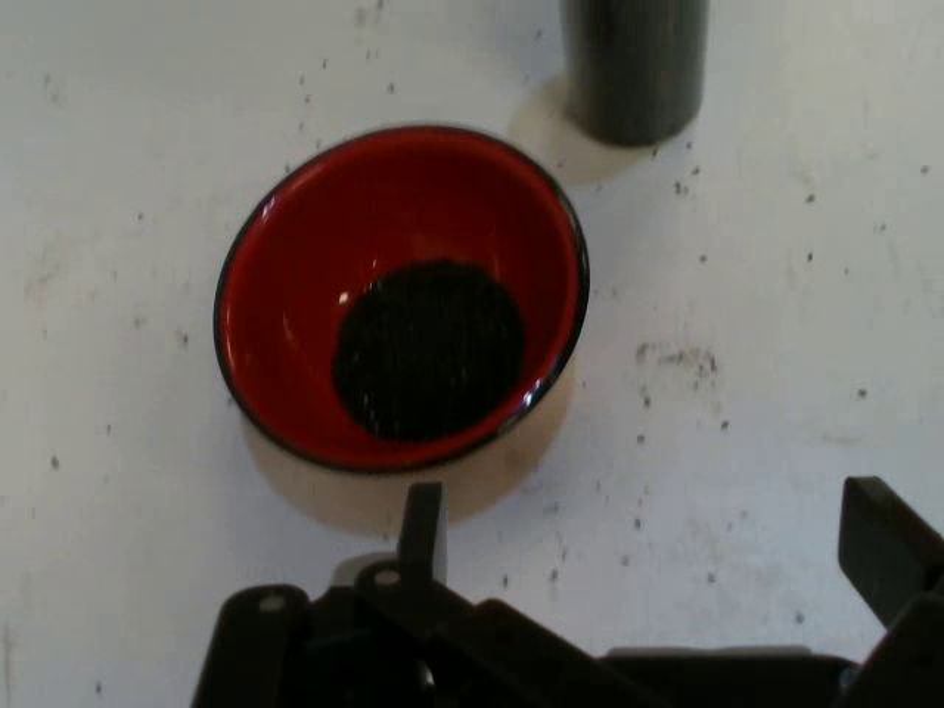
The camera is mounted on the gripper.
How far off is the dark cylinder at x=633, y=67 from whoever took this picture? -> Depth: 38.7 cm.
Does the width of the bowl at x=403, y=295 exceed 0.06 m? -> yes
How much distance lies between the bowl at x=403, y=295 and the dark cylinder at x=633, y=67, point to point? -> Just about 14.5 cm.
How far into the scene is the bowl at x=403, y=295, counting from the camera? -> Around 42.3 cm.
